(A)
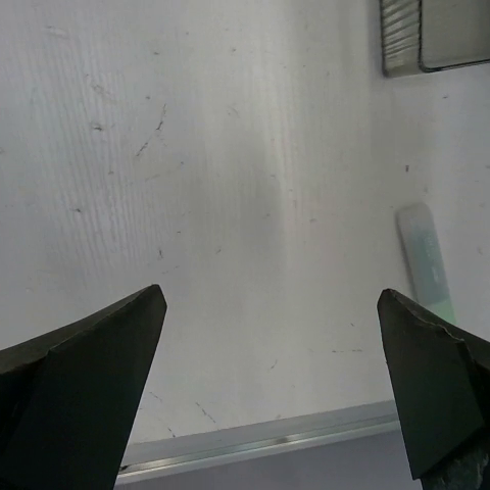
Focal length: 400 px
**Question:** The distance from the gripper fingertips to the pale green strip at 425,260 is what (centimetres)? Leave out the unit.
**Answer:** 18.0

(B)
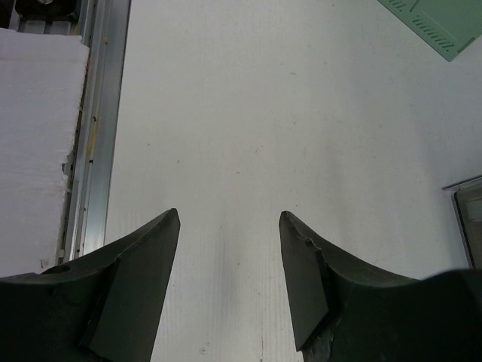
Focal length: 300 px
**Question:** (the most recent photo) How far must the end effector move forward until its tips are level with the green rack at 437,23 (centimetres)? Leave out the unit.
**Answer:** 30.5

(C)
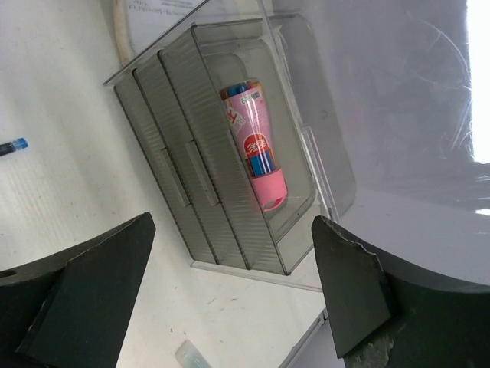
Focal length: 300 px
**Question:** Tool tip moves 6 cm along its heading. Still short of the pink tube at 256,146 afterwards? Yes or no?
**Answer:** yes

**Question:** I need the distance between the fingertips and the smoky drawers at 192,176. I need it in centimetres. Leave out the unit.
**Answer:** 19.0

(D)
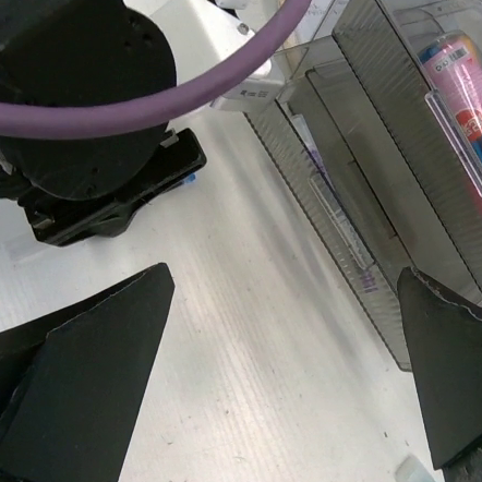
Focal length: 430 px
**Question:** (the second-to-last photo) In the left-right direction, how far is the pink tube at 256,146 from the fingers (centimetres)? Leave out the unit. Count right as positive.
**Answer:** 1.7

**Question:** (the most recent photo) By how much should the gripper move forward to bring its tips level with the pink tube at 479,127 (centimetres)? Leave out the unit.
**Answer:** 14.5

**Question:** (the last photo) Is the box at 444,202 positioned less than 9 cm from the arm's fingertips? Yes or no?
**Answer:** no

